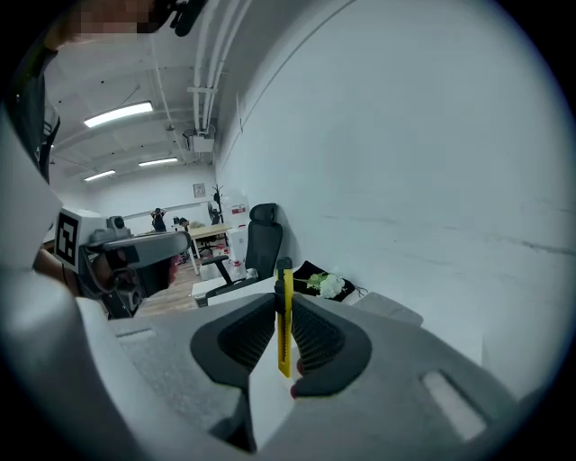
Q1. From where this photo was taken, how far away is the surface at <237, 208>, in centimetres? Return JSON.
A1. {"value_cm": 156.2}

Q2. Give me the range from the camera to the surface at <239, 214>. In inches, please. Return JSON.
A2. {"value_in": 62.7}

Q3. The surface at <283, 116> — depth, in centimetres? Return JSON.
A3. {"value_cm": 71.9}

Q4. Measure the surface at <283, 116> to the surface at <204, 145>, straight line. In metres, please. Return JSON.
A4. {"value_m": 2.883}

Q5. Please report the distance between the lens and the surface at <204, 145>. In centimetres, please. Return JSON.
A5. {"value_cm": 256.3}

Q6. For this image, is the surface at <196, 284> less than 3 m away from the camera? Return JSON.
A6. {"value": true}

